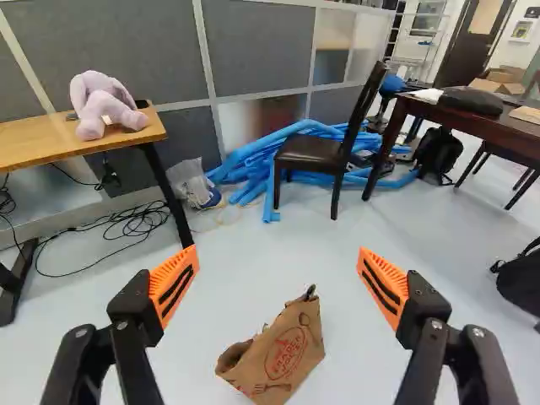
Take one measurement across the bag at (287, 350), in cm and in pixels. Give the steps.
True size ≈ 33.6 cm
Opposite edges: (240, 391), (321, 323)
Size in the image = √((321 - 240)² + (391 - 323)²) = 106 px
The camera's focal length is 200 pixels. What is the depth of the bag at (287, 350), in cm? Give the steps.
Depth = focal length × true size / size in the image = 200 × 33.6 / 106 = 63.4 cm
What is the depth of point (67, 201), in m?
1.27
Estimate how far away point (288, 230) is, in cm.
136.1
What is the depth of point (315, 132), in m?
1.62
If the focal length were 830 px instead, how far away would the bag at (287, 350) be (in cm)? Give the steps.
Depth = focal length × true size / size in the image = 830 × 33.6 / 106 = 263.1 cm
